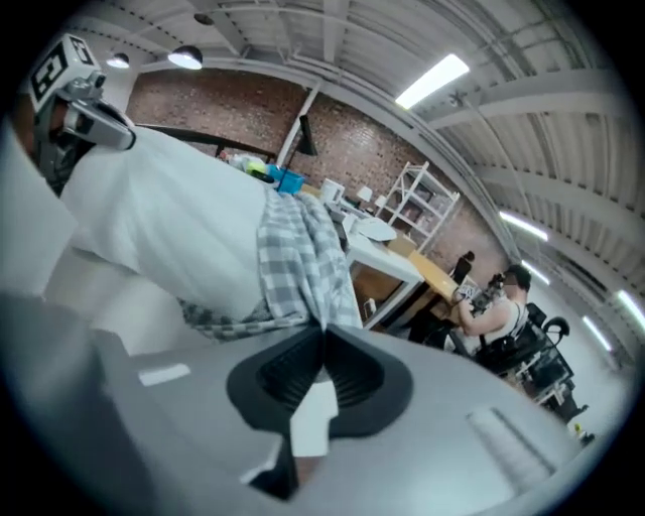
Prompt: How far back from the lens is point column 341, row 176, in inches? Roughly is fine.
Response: I'd say 106 inches.

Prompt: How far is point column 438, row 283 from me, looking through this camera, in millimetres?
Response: The camera is 1065 millimetres from point column 438, row 283.

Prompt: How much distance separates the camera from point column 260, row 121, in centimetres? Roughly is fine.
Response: Roughly 219 centimetres from the viewpoint.

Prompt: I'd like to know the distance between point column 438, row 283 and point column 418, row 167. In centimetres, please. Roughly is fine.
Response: Around 218 centimetres, point to point.

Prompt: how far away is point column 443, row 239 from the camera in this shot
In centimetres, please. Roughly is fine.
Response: Roughly 328 centimetres.

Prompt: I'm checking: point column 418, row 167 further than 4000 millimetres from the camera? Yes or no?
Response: No.

